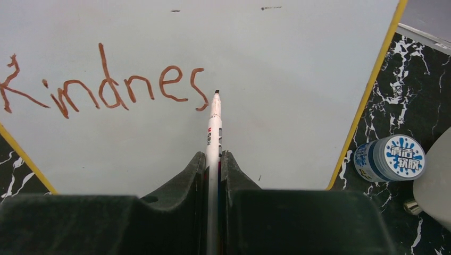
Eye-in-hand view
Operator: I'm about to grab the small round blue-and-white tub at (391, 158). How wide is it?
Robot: 6.2 centimeters.
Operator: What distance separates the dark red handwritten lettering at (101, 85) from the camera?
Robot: 19.4 centimeters.
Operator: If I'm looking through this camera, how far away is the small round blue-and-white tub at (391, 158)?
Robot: 31.0 centimeters.
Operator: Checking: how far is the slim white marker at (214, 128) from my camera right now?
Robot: 15.8 centimeters.
